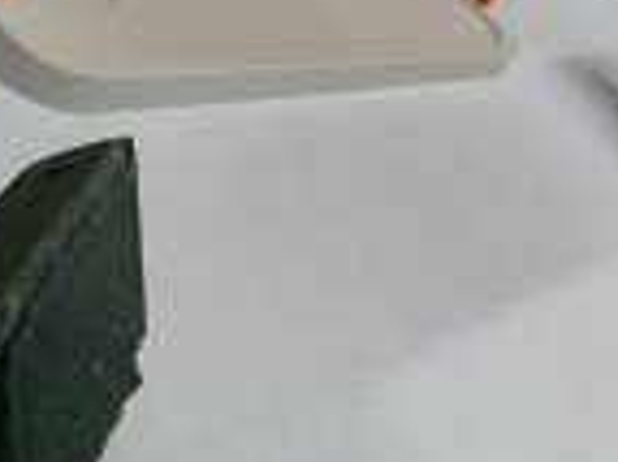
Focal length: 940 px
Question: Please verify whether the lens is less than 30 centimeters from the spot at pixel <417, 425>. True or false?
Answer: True

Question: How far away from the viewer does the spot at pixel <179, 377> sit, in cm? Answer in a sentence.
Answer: The distance between the camera and the spot at pixel <179, 377> comes out to 19.5 centimeters.

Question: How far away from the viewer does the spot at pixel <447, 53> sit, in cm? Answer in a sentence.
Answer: Measured from the camera, the spot at pixel <447, 53> is 34.5 centimeters away.

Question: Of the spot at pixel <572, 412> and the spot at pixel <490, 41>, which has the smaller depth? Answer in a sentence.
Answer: Comparing how far the spot at pixel <572, 412> and the spot at pixel <490, 41> are from the camera, the nearer is the spot at pixel <572, 412>.

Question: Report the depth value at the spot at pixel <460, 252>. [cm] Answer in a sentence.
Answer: The distance between the lens and the spot at pixel <460, 252> is 28.0 centimeters.

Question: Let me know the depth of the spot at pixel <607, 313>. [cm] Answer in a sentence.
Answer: The estimated depth of the spot at pixel <607, 313> from the camera is 30.2 centimeters.

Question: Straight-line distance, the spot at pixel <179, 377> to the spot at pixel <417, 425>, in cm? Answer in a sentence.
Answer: The direct distance between the spot at pixel <179, 377> and the spot at pixel <417, 425> works out to 6.0 centimeters.

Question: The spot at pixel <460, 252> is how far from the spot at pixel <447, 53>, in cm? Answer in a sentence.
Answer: From the spot at pixel <447, 53> to the spot at pixel <460, 252> it is 9.8 centimeters.

